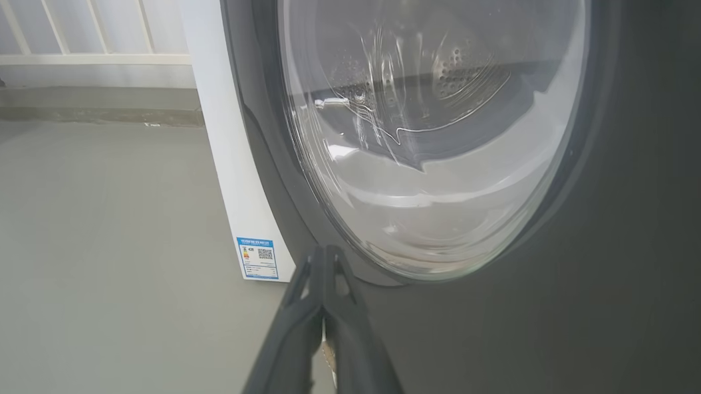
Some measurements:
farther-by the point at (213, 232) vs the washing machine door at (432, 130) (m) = 0.267
